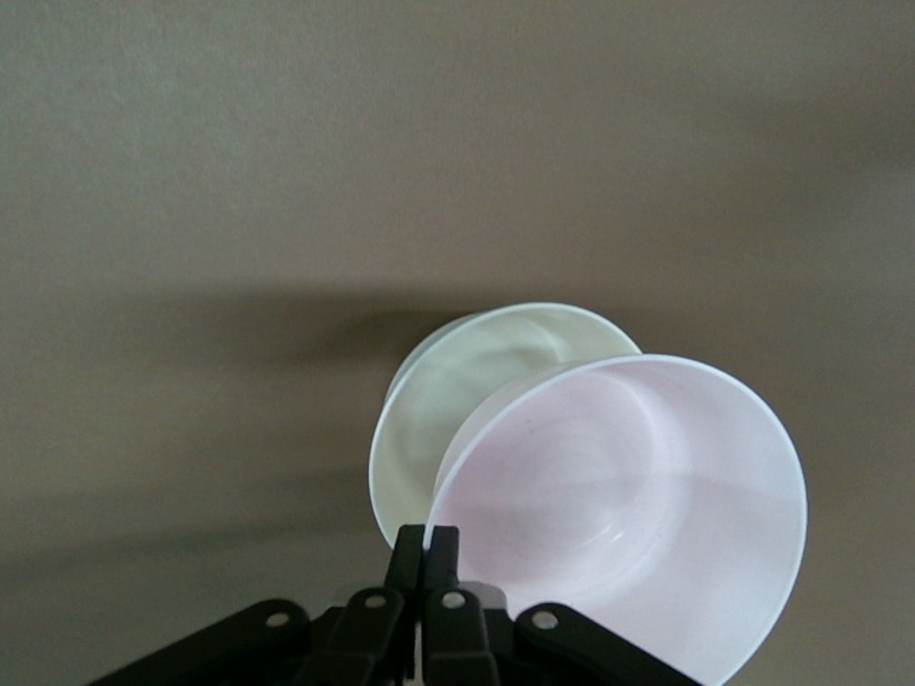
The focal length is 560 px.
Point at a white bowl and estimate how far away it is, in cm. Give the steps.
Position in the image: (483, 350)
Edges: (369, 474), (579, 307)
Size in the image = sqrt((579 - 369)^2 + (474 - 307)^2) = 268 px
True size: about 11.3 cm
Distance from the camera = focal length * true size / size in the image = 560 * 11.3 / 268 = 23.6 cm
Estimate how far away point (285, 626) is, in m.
0.107
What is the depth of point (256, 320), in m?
0.212
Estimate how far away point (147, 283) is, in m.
0.199
